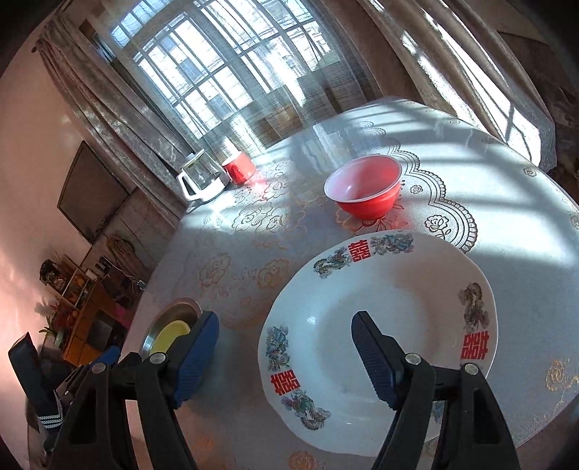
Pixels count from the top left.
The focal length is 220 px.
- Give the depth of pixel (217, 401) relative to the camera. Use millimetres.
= 227
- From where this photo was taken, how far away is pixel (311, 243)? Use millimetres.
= 330
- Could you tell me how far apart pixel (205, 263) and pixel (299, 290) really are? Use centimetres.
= 31.1
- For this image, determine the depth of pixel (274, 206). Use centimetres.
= 47.3
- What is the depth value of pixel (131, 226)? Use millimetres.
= 1530
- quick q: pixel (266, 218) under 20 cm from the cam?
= No
